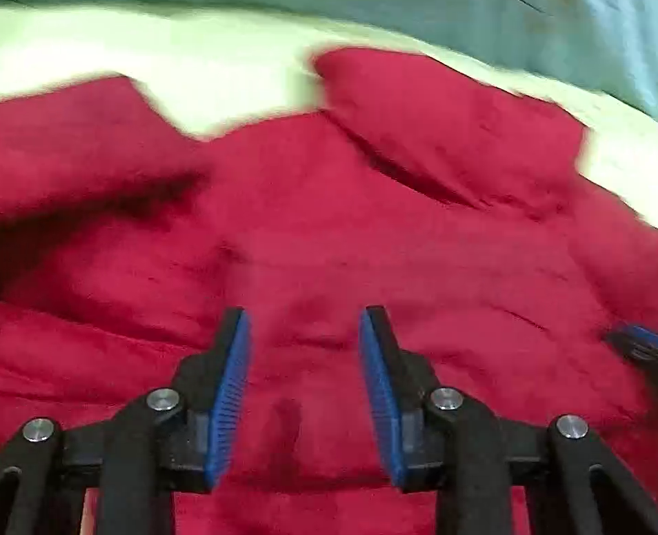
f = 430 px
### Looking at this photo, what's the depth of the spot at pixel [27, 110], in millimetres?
173

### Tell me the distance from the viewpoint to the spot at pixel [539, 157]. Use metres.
0.31

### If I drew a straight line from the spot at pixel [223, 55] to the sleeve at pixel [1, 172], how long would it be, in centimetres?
23

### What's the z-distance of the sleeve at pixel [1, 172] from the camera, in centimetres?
13

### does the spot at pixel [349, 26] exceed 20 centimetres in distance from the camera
yes

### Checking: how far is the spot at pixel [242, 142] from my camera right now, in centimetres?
25

